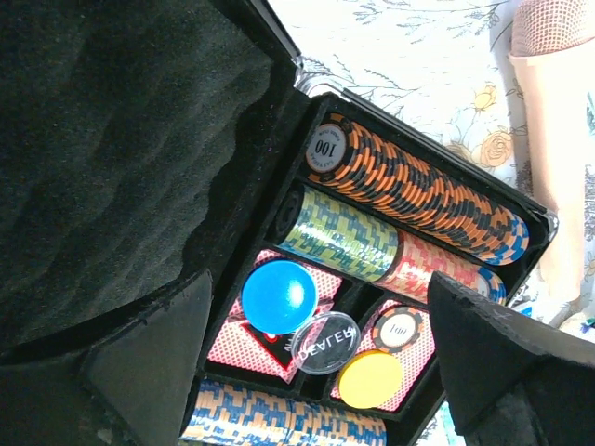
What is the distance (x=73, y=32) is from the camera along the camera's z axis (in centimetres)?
8.5

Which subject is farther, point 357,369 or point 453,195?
point 357,369

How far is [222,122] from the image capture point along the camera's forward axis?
181 millimetres

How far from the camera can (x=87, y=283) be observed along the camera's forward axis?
141mm

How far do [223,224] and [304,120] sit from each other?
6.9cm

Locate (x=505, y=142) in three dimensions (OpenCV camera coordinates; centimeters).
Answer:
(15.1, -5.9, 28.1)

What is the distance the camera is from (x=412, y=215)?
0.791ft

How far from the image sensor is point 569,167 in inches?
10.20

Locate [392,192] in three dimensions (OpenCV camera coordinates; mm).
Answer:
(55, -17, 229)

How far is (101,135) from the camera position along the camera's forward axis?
0.109 meters

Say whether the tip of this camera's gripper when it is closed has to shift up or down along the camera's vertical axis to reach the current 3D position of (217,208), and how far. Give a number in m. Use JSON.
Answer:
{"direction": "up", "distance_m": 0.028}

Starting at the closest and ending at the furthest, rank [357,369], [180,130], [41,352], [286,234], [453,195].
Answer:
1. [41,352]
2. [180,130]
3. [286,234]
4. [453,195]
5. [357,369]

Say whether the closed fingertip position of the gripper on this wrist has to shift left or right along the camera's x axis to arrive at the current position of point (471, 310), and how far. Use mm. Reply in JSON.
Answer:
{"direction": "right", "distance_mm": 38}

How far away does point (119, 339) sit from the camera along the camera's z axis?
0.085m

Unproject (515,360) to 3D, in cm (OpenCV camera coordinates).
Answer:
(4.4, 2.8, 7.7)

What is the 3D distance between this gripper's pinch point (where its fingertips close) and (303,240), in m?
0.074

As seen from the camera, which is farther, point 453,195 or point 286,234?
point 453,195

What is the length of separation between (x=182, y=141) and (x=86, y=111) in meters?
0.053

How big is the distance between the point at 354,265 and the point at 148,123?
0.483ft

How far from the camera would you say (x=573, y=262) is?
11.75 inches

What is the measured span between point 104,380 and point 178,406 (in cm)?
4.6

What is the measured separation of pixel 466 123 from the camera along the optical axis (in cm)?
26.9

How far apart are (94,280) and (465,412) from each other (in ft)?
0.416

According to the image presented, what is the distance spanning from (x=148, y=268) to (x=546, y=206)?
10.54 inches

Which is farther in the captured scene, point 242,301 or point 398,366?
point 398,366

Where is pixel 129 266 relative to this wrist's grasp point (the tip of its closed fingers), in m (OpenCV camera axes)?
(-0.074, -0.003, 0.016)

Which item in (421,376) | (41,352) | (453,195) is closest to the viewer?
(41,352)
